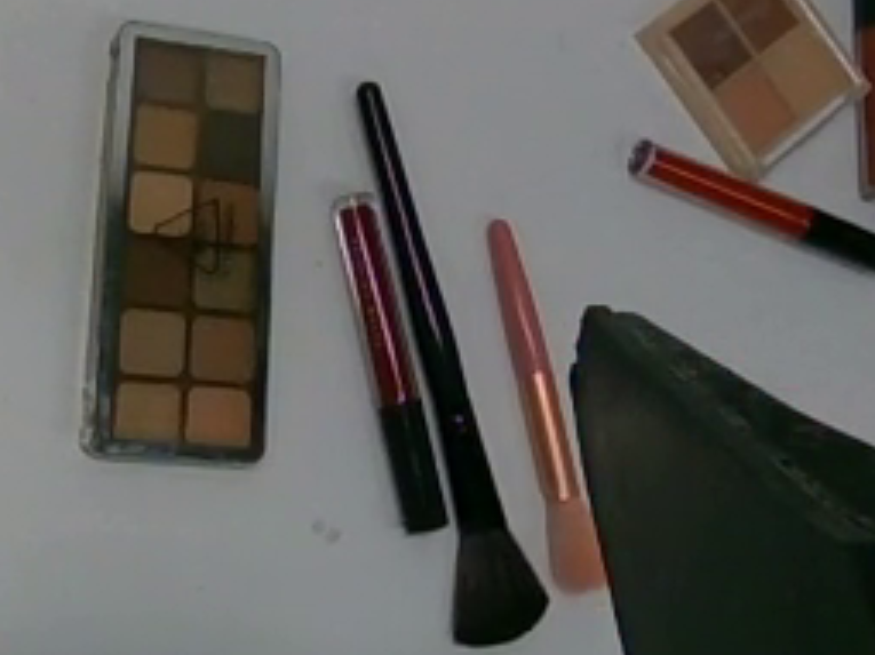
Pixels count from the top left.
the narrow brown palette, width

0.051 m

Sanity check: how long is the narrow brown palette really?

0.130 m

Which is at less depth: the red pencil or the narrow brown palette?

the narrow brown palette

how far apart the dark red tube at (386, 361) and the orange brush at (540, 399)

0.053 m

